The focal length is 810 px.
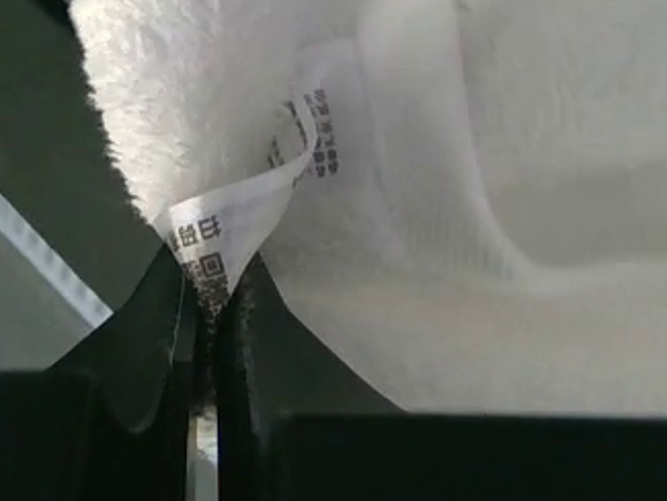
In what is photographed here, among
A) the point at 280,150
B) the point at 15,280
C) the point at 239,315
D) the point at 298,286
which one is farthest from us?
the point at 15,280

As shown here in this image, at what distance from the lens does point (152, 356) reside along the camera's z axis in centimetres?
9.0

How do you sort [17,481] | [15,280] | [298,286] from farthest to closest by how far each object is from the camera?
1. [15,280]
2. [298,286]
3. [17,481]

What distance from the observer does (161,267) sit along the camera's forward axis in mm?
124

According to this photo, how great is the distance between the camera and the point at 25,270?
1.233ft

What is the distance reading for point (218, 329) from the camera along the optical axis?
0.10 metres

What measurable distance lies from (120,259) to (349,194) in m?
0.20

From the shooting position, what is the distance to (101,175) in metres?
0.31

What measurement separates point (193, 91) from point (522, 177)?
91 millimetres

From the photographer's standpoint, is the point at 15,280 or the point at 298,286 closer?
the point at 298,286

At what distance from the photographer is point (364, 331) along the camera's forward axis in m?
0.16

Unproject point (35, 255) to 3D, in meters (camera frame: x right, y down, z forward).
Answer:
(-0.139, 0.003, 0.364)

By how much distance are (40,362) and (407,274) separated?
0.30 m

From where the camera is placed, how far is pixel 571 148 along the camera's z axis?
0.591 feet

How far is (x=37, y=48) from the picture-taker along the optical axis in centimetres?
29.6

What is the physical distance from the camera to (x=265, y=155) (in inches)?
5.01

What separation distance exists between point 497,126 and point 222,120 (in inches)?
3.00

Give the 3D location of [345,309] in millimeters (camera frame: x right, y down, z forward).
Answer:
(2, 11, 160)

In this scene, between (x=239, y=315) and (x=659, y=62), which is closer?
(x=239, y=315)

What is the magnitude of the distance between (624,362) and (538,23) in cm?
7.7

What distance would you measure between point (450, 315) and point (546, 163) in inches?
1.57

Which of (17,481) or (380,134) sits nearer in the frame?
(17,481)

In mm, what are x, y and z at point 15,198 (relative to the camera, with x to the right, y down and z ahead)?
(-145, -23, 353)
